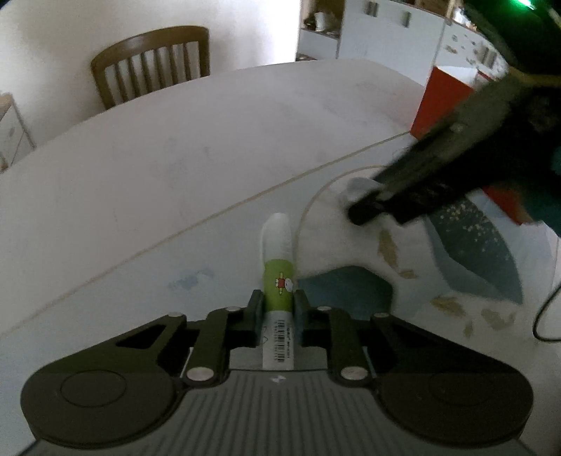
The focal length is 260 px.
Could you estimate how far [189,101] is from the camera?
0.319 m

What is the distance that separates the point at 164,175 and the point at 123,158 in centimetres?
7.0

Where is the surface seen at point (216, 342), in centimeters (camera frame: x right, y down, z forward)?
(-1.8, 3.2, 7.5)

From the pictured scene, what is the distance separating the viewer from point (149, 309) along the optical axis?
15.8cm

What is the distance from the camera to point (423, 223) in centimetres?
20.9

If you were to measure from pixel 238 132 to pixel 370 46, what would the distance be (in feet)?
7.139

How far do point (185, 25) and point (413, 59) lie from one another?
5.408 ft

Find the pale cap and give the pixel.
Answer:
(357, 186)

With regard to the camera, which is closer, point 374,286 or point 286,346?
point 286,346

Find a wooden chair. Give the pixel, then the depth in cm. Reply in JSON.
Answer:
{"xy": [154, 62], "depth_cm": 73.5}

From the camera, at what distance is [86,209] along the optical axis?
20.6 centimetres

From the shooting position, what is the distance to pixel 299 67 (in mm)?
410

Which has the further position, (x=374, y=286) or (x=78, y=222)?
(x=78, y=222)

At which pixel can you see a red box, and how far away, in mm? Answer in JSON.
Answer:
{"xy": [442, 101], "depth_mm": 235}

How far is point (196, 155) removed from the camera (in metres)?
0.248

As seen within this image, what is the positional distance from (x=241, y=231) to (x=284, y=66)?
0.373 meters

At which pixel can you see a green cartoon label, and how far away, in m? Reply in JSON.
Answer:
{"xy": [278, 270], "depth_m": 0.147}

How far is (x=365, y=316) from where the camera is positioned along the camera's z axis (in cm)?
16.0

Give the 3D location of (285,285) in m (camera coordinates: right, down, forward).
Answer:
(0.006, 0.027, 0.141)

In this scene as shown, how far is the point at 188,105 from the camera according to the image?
31.2cm

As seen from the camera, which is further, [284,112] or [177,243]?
[284,112]
